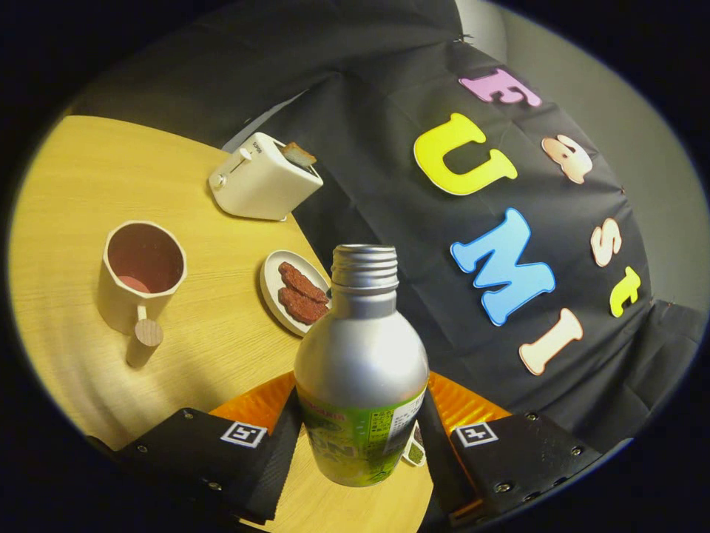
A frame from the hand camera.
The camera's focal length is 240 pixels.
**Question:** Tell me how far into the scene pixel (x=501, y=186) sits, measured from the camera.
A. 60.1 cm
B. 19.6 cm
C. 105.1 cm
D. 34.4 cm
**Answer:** A. 60.1 cm

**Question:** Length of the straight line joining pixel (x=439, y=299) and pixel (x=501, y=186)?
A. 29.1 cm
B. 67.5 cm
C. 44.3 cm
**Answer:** C. 44.3 cm

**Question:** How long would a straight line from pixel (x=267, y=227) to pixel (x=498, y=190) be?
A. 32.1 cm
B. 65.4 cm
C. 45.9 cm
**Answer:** B. 65.4 cm

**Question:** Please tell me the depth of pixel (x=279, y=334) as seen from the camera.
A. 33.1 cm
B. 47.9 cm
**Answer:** A. 33.1 cm

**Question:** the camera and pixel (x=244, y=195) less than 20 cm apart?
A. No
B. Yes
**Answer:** A. No

